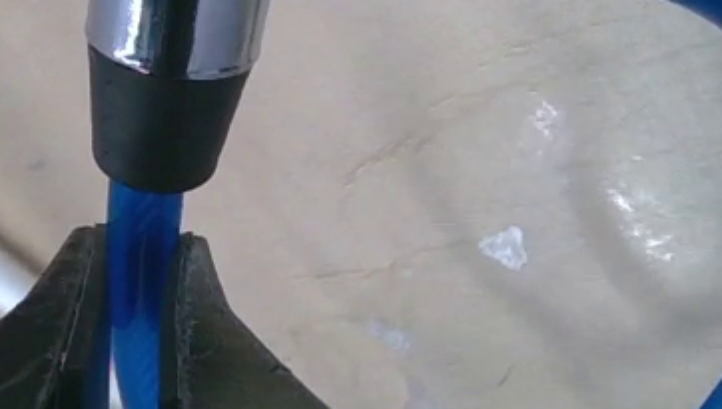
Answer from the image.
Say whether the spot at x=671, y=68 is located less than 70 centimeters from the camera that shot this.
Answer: yes
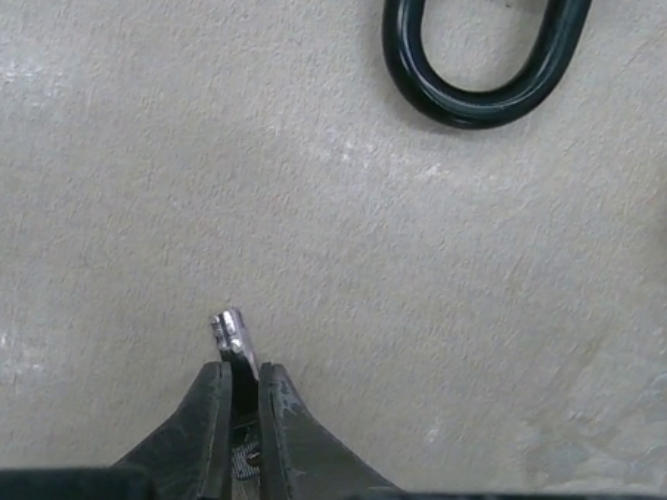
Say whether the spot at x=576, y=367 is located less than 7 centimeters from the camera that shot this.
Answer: no
